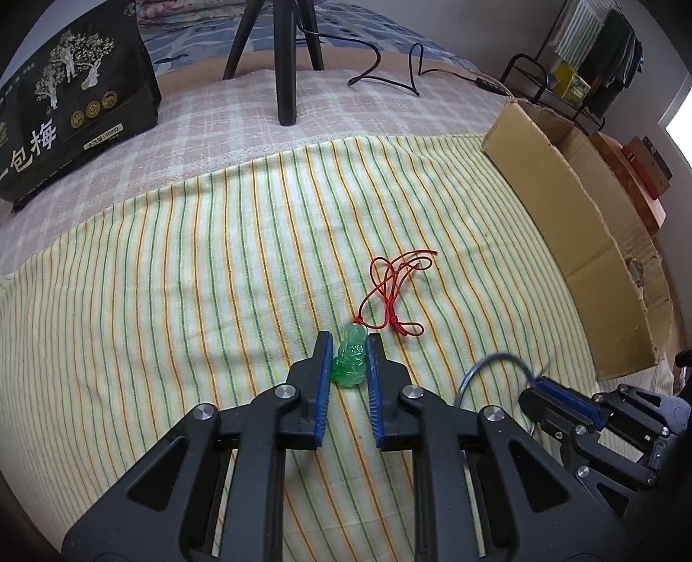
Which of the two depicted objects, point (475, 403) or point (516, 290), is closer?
point (475, 403)

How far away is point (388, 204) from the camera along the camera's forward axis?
160 millimetres

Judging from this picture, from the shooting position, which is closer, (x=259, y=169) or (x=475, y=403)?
(x=475, y=403)

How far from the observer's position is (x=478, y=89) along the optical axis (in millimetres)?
321

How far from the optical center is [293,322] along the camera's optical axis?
120 millimetres

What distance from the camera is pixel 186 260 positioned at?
123 millimetres

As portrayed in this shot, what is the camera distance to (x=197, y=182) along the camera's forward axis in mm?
143

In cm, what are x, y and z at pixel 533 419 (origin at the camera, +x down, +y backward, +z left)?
(8.6, -11.0, -10.9)

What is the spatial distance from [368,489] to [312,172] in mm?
180

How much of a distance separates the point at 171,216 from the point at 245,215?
1.92 inches

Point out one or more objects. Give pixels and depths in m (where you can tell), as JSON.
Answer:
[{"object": "green jade pendant", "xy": [350, 363], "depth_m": 0.112}, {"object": "red cord", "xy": [398, 285]}, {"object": "striped cloth", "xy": [195, 268], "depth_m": 0.122}]

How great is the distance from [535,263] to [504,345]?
7.6 centimetres

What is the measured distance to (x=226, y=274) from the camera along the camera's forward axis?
4.88 inches

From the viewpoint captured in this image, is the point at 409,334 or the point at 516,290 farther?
the point at 516,290

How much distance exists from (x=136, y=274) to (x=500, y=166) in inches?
11.31

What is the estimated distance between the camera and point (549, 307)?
5.84 inches

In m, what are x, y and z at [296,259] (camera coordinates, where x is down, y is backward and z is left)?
(-0.007, -0.134, 0.026)

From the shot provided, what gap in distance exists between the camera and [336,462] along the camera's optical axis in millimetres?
95
